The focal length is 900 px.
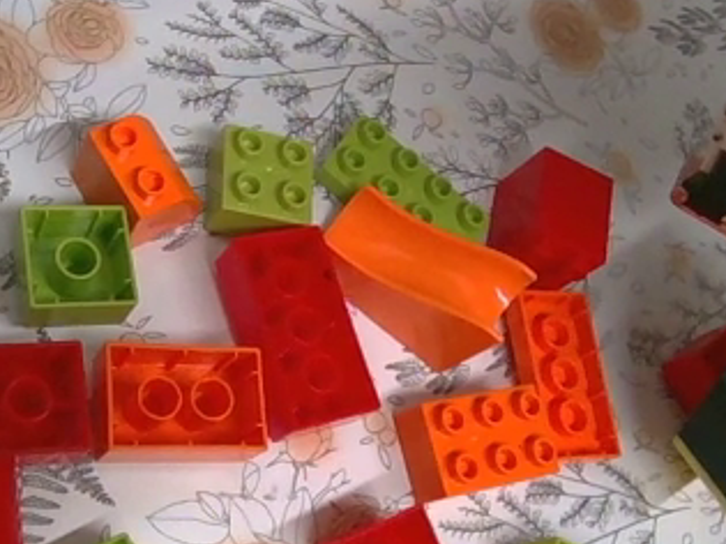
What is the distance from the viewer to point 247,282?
10.95 inches

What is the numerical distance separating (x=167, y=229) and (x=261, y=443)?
7.9 cm

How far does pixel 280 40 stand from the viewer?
1.146 feet

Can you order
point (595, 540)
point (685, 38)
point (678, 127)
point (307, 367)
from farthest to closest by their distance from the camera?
point (685, 38) → point (678, 127) → point (595, 540) → point (307, 367)

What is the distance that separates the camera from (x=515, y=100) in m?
0.397

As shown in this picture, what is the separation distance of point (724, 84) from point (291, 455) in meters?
0.305

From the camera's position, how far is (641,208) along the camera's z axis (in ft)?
1.338

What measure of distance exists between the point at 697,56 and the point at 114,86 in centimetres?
29.4

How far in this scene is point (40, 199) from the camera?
0.279m

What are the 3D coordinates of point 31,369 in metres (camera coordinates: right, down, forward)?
(-0.091, 0.027, 0.236)

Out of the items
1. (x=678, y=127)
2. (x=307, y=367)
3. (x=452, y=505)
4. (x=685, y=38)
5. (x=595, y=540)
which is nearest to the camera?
(x=307, y=367)

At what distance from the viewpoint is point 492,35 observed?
1.327 ft

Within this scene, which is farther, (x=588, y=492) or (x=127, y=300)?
(x=588, y=492)

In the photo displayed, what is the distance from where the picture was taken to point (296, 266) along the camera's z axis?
287mm

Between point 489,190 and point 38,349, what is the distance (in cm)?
19.9

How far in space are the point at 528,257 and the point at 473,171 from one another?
4.9 cm

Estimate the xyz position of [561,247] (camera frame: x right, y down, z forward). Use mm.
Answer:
(69, -8, 334)

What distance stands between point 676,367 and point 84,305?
0.236 meters

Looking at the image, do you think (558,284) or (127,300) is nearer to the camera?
(127,300)

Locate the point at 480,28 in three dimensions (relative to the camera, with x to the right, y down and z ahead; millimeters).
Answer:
(48, -103, 403)

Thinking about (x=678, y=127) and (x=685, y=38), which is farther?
(x=685, y=38)

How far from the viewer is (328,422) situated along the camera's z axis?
27.2cm

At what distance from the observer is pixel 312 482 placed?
0.286 metres
